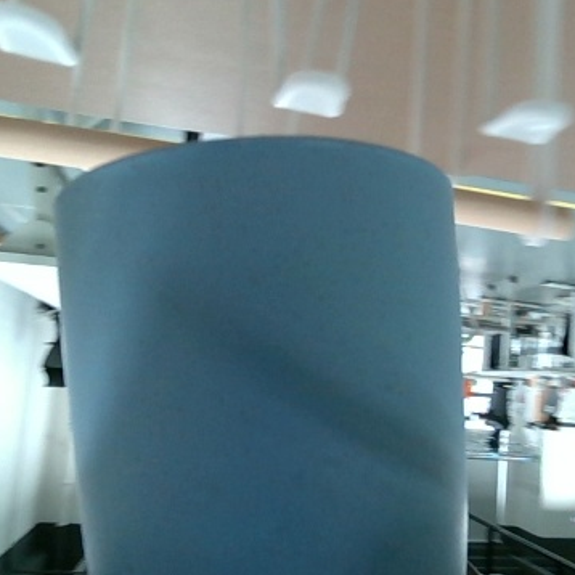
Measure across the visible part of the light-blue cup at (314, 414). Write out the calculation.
Physical size ≈ 6.4 cm
Edge pixels: (73, 426), (460, 407)
Size in the image = √((460 - 73)² + (426 - 407)²) = 387 px
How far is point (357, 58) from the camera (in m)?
0.451
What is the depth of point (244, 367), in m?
0.089
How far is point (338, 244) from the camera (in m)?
0.091
